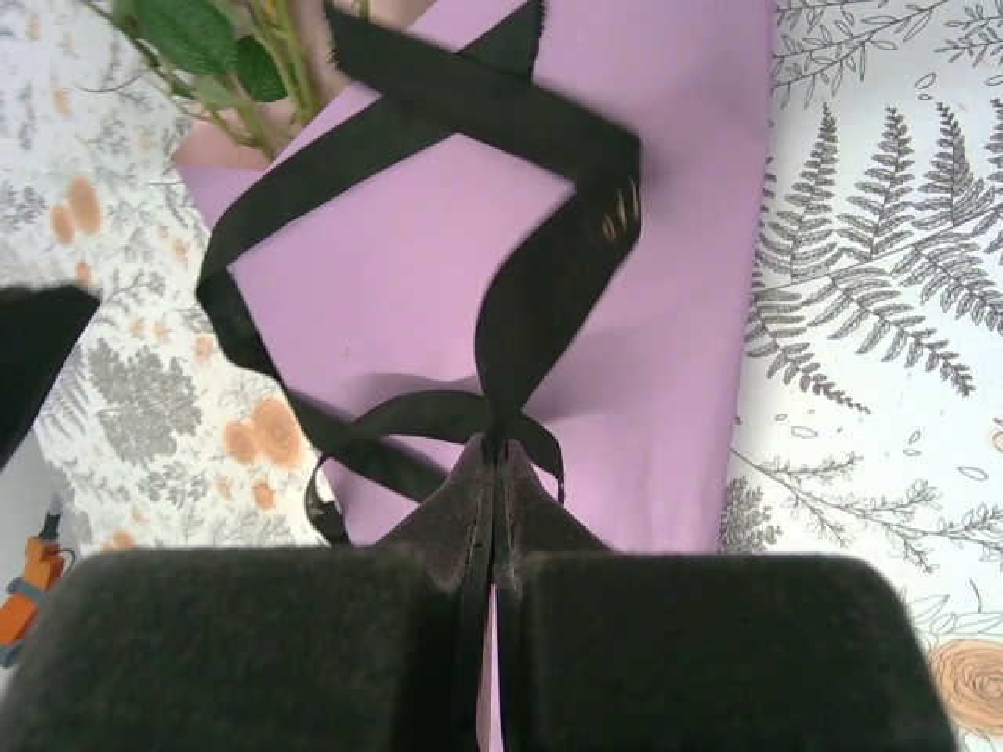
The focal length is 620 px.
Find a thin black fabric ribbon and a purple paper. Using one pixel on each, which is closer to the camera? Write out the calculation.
Thin black fabric ribbon: pixel (475, 93), depth ≈ 21.9 cm
Purple paper: pixel (364, 293), depth ≈ 27.1 cm
Comparison: 21.9 < 27.1
Closer to the camera: thin black fabric ribbon
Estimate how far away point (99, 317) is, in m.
0.462
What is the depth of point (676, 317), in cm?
21.2
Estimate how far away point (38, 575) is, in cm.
64.3
